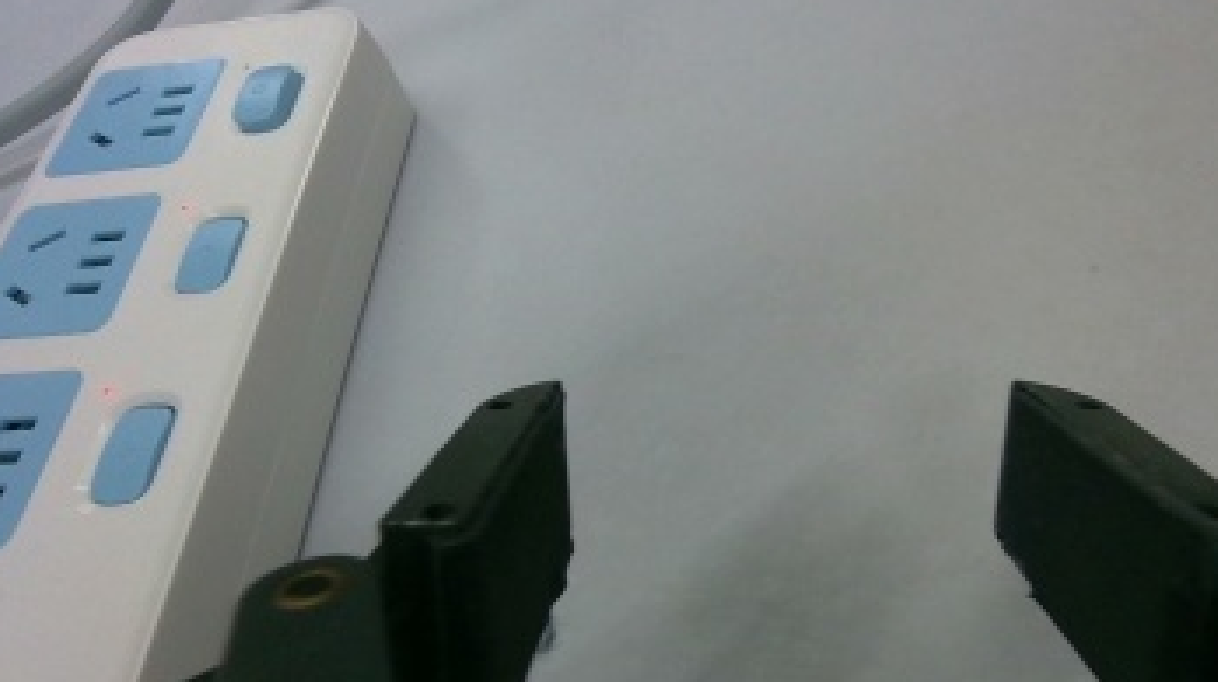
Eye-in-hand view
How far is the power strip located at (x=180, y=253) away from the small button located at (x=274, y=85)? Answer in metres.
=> 0.044 metres
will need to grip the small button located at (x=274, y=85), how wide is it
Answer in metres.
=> 0.013 metres
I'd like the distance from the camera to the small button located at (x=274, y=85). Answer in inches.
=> 6.5 inches
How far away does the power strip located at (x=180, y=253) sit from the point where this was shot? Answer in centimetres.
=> 15.0 centimetres
